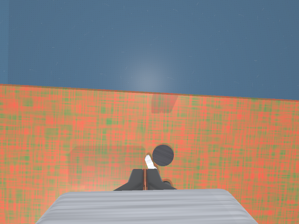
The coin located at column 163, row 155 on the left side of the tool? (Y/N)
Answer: N.
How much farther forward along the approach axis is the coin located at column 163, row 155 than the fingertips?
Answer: 60 millimetres.
